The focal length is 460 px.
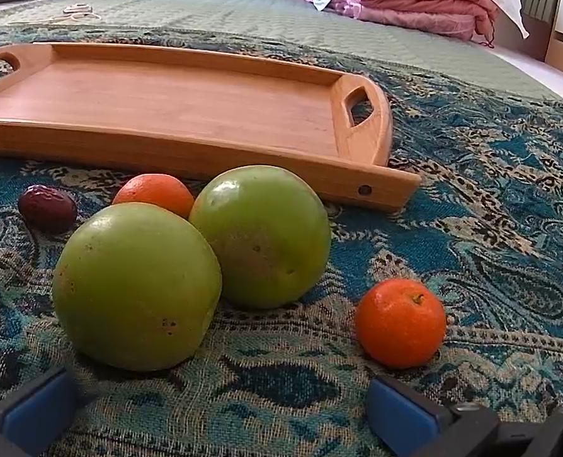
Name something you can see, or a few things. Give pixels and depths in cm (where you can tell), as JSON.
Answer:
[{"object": "tangerine", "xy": [153, 194]}, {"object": "empty wooden tray", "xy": [164, 95], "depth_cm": 38.0}]

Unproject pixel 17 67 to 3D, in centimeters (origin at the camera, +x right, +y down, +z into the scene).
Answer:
(-25.7, -16.8, 39.8)

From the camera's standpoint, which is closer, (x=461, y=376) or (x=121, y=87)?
(x=461, y=376)

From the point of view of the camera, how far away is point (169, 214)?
0.150 meters

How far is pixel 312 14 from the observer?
1196 mm

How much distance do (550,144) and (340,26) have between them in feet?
2.333

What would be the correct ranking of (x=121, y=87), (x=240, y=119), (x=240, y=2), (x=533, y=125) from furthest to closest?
(x=240, y=2), (x=533, y=125), (x=121, y=87), (x=240, y=119)

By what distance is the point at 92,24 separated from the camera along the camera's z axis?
0.690 m

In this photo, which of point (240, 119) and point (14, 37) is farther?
point (14, 37)

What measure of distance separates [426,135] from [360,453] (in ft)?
1.108

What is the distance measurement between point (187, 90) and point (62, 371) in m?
0.326

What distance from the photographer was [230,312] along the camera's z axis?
18.3cm

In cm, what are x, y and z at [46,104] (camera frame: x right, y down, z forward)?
(-18.8, -10.5, 34.0)

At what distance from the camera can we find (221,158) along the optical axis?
0.862ft

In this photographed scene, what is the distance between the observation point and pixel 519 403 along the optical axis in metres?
0.150

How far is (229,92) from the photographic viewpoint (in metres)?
0.408

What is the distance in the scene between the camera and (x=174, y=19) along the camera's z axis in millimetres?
857

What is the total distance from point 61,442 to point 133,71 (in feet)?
1.299
